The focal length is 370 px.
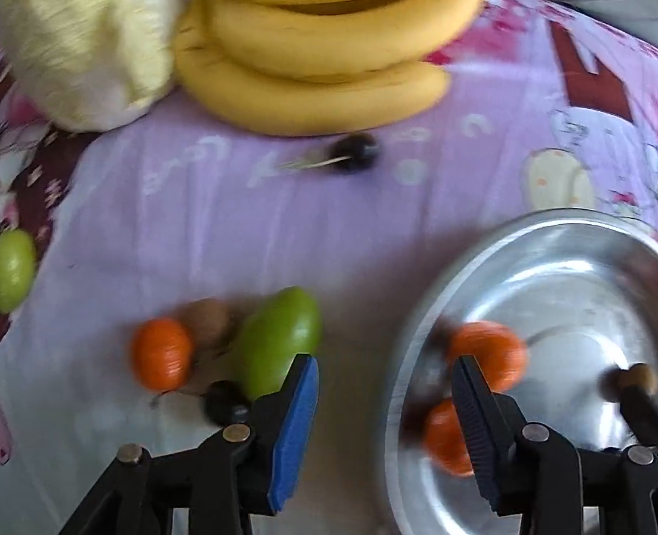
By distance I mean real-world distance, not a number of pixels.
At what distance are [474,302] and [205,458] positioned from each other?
0.475ft

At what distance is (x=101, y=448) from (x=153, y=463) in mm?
141

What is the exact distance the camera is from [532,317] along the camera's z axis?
177mm

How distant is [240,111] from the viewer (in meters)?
0.186

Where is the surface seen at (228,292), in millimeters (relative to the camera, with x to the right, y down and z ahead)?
(-52, 12, 183)

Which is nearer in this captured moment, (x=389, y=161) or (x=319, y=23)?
(x=319, y=23)

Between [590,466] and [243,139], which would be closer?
[590,466]

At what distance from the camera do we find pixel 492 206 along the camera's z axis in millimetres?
186

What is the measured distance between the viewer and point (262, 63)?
162mm

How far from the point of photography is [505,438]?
0.227 feet

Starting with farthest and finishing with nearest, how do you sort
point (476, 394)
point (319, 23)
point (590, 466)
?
point (319, 23), point (476, 394), point (590, 466)

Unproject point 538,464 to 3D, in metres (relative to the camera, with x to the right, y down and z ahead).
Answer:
(0.042, 0.041, 0.058)

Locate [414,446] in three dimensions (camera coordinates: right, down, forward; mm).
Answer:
(38, 85, 154)

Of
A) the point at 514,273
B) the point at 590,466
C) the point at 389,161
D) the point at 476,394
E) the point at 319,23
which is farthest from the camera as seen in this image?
the point at 389,161

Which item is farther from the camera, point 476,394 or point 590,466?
point 476,394

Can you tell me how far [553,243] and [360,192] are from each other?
4.25 inches

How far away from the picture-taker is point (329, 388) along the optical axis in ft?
0.561

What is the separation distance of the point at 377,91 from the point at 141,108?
0.477 ft

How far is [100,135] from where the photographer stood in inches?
8.17

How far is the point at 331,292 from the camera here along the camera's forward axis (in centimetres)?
18.1

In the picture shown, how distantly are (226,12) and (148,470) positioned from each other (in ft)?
0.626

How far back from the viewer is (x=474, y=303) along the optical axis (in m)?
0.171

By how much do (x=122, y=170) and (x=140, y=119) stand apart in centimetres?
3.8
